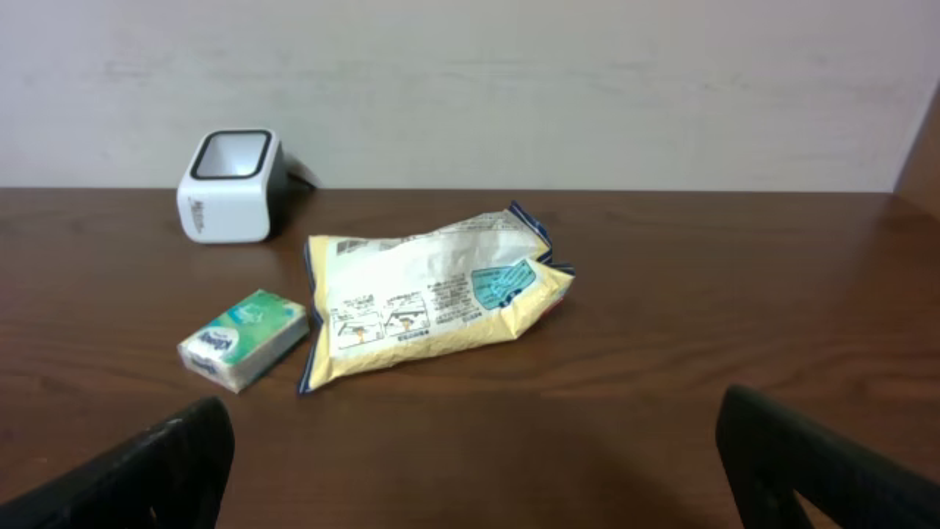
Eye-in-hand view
fingertip distance (the large yellow bag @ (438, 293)): 9.4 in
